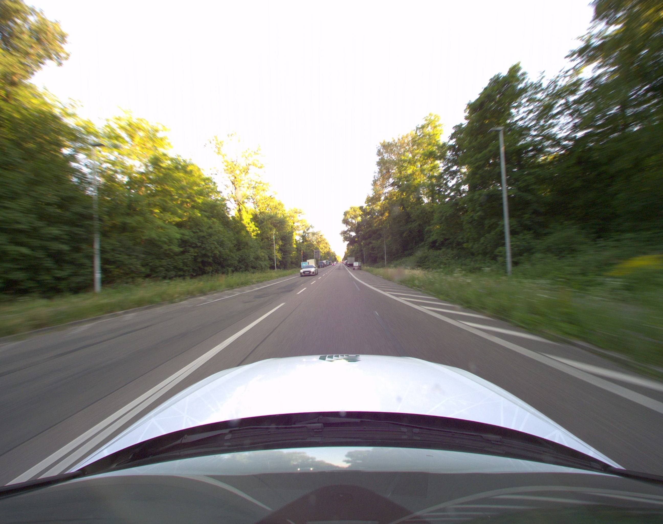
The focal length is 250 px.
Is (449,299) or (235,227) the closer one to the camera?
(449,299)

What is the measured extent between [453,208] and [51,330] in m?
28.4

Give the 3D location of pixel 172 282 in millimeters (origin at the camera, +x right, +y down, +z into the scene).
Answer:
(-13370, 1769, 20309)

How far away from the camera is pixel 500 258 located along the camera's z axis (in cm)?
1635

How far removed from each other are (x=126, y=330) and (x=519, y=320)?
32.3 ft

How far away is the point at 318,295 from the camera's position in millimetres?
11851

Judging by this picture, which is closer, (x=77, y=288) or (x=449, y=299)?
(x=449, y=299)

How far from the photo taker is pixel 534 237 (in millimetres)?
15322

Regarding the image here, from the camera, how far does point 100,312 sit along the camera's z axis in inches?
351

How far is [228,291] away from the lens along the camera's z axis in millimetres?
17792

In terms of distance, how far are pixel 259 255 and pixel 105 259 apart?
24058mm

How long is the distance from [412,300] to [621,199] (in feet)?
39.6

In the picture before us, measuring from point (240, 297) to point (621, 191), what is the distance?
19.8 m

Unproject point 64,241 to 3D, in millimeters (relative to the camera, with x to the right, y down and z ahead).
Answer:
(-13397, -920, 12223)

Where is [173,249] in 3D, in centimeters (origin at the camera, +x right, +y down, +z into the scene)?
(-1217, -84, 1857)

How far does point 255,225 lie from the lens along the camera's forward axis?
59.9 meters

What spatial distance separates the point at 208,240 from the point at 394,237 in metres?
34.8

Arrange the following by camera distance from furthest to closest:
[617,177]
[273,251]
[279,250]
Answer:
[279,250], [273,251], [617,177]

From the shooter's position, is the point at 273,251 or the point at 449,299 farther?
the point at 273,251

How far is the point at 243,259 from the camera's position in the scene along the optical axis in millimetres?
33302

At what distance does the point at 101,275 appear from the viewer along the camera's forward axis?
14.7 metres

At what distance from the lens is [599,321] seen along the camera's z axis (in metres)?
4.29

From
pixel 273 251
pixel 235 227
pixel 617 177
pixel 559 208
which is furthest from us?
pixel 273 251
